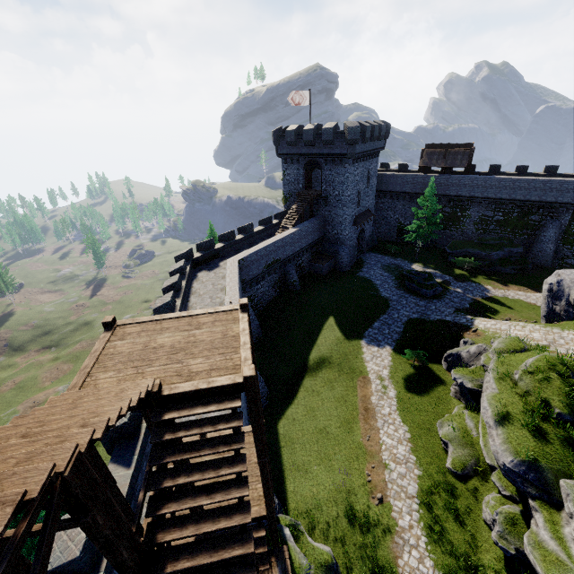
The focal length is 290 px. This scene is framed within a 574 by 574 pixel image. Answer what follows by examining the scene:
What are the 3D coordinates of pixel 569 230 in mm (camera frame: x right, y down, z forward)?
(34662, -6976, 35156)

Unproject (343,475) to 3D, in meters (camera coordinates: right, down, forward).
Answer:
(3.31, 10.96, 16.66)

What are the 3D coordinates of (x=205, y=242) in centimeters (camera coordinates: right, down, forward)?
(-795, -435, 2811)

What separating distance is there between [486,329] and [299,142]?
92.9 feet

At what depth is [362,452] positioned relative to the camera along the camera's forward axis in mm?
17453

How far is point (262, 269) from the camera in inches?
1161

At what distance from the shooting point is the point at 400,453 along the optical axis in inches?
655

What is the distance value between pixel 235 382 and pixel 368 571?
1349 centimetres

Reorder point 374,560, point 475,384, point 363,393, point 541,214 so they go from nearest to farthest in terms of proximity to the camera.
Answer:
point 374,560
point 475,384
point 363,393
point 541,214

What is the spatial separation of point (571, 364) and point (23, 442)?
21.3 m

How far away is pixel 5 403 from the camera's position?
4869 centimetres

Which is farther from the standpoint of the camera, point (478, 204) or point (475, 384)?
point (478, 204)

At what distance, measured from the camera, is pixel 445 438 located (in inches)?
656

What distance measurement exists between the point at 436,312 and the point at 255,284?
1805cm

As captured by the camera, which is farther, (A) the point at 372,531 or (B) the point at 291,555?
(A) the point at 372,531

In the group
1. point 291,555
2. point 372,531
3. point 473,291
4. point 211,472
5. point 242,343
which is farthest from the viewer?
point 473,291

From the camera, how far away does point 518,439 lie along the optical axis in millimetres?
12602

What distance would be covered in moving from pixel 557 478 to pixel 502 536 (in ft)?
10.9

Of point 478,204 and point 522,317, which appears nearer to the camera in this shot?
point 522,317

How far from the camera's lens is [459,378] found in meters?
18.3

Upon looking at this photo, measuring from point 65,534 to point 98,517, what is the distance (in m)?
7.09

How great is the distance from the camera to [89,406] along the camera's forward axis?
473 centimetres

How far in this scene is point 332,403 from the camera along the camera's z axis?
2145 cm
